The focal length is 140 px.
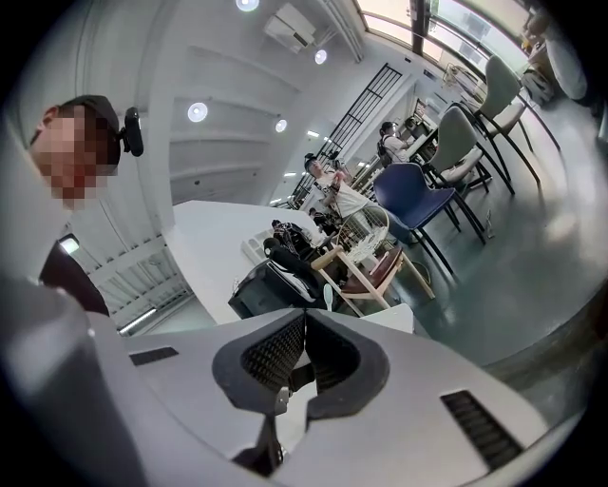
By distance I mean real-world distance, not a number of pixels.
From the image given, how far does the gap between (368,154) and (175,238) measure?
6986mm

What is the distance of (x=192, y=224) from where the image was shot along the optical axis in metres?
2.696

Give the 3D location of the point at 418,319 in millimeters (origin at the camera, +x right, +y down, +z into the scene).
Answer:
(690, 497, 678)

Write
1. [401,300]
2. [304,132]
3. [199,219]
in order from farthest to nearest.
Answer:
[304,132]
[199,219]
[401,300]

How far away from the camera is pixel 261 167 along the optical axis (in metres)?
7.152

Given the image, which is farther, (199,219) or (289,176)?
(289,176)

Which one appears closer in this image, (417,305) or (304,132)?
(417,305)

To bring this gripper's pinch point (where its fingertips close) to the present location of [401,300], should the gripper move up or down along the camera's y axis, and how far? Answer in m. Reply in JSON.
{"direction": "down", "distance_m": 0.428}

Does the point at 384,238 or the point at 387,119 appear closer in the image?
the point at 384,238

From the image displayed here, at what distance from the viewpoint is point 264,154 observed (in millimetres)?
6648

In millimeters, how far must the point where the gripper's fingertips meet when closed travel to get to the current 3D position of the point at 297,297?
1682

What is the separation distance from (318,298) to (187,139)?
630.3cm

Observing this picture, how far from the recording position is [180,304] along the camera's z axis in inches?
131.48

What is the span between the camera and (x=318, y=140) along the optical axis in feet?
21.109

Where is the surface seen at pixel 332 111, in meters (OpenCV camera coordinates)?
(1.108, -5.351, 4.893)

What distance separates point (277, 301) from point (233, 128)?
6410 millimetres

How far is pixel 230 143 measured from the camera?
4.944 m

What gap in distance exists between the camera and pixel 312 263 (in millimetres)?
782

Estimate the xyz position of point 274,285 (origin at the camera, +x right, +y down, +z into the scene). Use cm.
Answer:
(-36.5, 54.9, 158.4)

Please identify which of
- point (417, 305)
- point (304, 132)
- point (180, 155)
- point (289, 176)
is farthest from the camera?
point (289, 176)

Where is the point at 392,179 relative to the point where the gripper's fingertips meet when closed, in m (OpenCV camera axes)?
(0.747, -0.553, 0.961)

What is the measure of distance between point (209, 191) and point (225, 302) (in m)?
6.301

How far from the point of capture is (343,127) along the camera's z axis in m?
4.993

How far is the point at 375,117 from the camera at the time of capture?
13.007 ft

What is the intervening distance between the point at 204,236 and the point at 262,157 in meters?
5.733

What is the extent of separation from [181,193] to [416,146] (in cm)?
739.7

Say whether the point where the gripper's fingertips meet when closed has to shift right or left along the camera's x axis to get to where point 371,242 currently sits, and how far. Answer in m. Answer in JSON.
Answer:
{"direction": "right", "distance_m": 0.563}
